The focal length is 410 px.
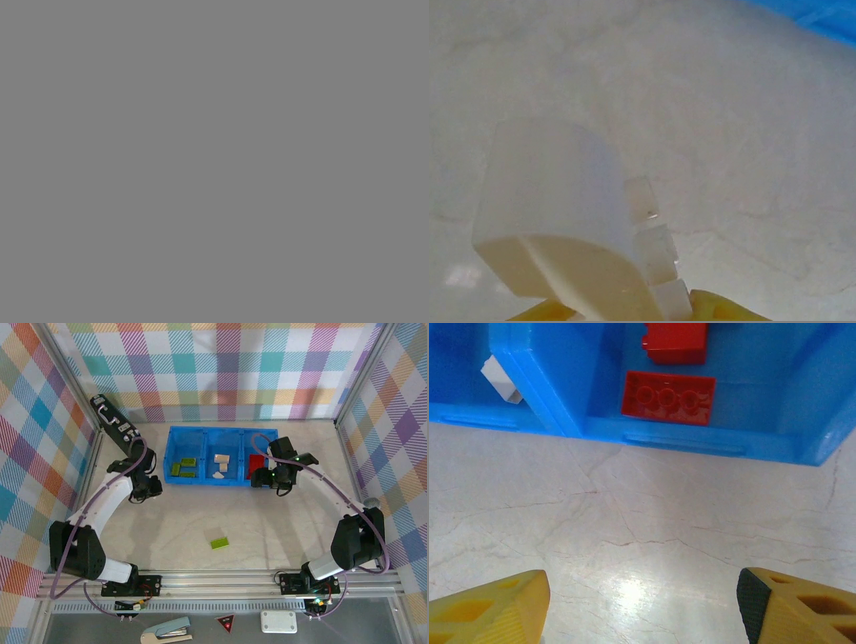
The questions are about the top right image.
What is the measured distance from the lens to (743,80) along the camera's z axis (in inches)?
8.01

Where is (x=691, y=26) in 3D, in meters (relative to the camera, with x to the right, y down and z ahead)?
(0.023, -0.063, 0.195)

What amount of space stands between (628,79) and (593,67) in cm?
1.7

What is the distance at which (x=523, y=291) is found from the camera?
0.069 meters

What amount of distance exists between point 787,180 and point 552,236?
0.587 ft

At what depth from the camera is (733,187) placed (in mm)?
213

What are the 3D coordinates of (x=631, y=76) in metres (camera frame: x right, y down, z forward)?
(-0.005, -0.040, 0.195)

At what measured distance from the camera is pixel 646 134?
202 mm

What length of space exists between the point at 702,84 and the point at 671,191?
0.054m

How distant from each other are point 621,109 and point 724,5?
0.068 m

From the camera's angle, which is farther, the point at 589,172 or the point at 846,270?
the point at 846,270

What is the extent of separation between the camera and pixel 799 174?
8.54 inches

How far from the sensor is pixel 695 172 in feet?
0.684

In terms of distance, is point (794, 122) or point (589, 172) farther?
point (794, 122)

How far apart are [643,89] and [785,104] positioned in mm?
73

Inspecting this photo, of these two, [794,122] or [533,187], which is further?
[794,122]

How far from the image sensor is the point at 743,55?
201mm

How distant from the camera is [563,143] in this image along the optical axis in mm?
75

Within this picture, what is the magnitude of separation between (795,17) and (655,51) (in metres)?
0.062

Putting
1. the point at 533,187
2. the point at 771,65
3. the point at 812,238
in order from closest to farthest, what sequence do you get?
the point at 533,187
the point at 771,65
the point at 812,238

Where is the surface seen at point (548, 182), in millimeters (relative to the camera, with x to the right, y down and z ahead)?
(-15, 4, 67)

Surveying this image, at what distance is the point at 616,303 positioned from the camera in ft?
0.232

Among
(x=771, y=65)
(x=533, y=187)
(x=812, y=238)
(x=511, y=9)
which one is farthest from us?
(x=812, y=238)
